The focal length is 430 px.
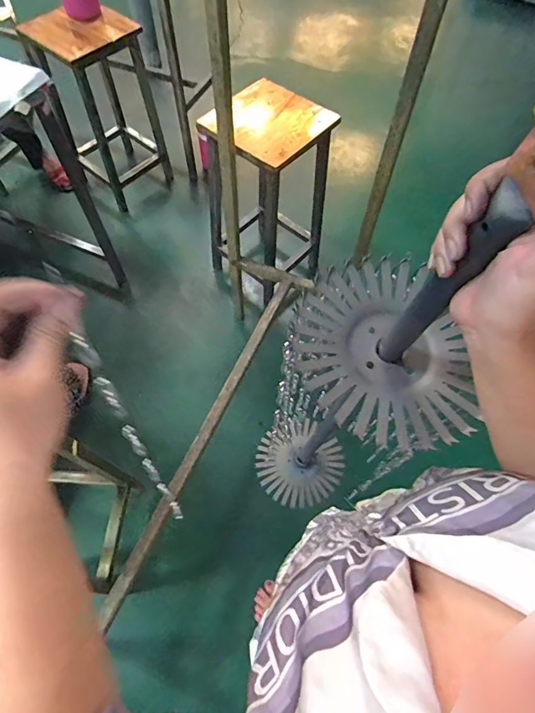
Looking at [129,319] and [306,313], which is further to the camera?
[129,319]

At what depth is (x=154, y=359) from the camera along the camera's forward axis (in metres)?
1.677

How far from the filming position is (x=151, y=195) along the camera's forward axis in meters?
2.060

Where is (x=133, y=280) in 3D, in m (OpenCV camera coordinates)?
(-0.541, -0.309, 1.720)

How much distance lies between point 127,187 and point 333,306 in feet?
6.209

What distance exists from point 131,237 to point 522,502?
189.4 cm

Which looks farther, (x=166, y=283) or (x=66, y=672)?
(x=166, y=283)

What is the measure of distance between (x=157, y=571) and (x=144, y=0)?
104.35 inches

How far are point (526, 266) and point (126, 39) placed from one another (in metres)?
1.792

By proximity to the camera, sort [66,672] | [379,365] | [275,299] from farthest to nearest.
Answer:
[275,299]
[379,365]
[66,672]

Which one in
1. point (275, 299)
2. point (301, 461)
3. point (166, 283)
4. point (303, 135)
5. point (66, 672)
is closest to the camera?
point (66, 672)

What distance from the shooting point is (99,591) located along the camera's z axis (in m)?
1.086

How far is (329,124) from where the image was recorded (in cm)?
127.1

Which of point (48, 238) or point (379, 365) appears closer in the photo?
point (379, 365)

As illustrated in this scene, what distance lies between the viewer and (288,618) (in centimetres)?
29.8

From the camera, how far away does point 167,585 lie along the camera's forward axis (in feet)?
3.887

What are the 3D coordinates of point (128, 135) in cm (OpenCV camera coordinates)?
(-66.0, -104.7, 201.2)

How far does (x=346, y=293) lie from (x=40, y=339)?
29.4cm

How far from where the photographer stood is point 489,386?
12.15 inches

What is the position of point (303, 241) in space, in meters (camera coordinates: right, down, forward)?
(0.147, -0.470, 1.731)

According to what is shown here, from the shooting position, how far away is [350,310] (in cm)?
43.7

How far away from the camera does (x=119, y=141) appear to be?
6.741 feet

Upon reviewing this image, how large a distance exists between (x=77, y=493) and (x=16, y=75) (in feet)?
3.590
